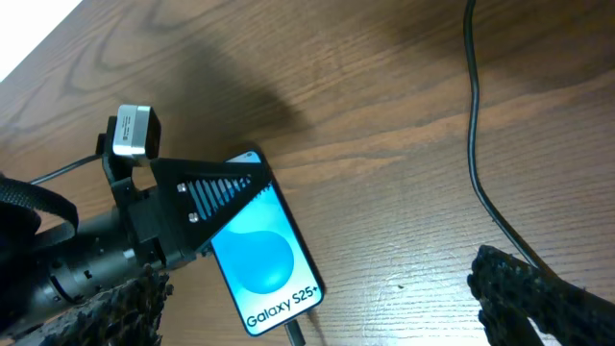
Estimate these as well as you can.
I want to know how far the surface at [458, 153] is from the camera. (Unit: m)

Around 0.231m.

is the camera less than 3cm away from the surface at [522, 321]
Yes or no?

No.

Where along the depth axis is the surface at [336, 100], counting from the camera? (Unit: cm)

Around 27.3cm.

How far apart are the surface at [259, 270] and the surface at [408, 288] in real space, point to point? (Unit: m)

Around 0.135m.

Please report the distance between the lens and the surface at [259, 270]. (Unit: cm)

Around 29.8cm.

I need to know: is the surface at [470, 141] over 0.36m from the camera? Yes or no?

No.

